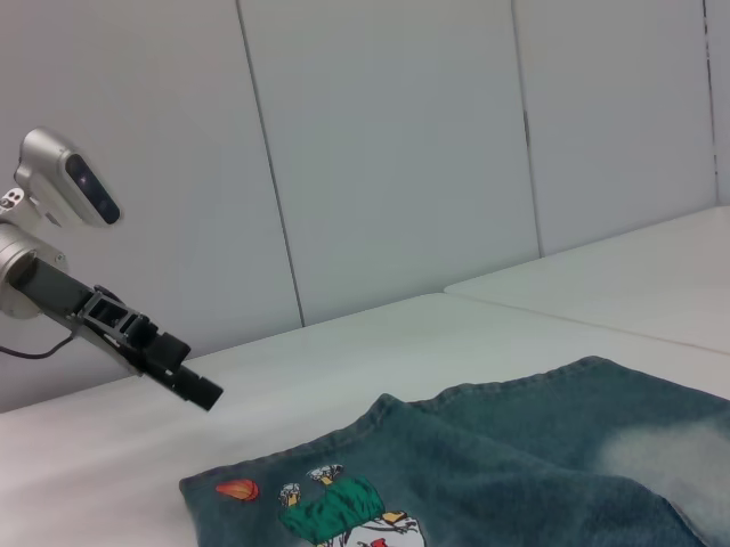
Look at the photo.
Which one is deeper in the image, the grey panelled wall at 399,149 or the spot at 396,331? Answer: The grey panelled wall at 399,149
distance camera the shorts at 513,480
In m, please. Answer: 0.36 m
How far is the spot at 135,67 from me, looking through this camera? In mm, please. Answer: 805 mm
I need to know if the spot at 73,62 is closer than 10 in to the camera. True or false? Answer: False
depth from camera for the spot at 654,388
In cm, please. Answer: 52 cm
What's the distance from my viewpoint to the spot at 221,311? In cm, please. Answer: 89 cm
